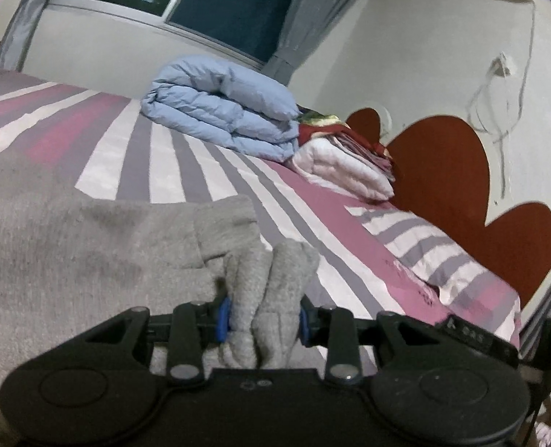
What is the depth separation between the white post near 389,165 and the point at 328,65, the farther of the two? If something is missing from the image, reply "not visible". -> not visible
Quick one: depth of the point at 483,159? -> ~85.5 cm
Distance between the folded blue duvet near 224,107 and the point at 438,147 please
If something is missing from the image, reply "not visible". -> ~93.7 cm
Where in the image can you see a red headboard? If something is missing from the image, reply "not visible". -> 453,172
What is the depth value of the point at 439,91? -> ~106.5 cm
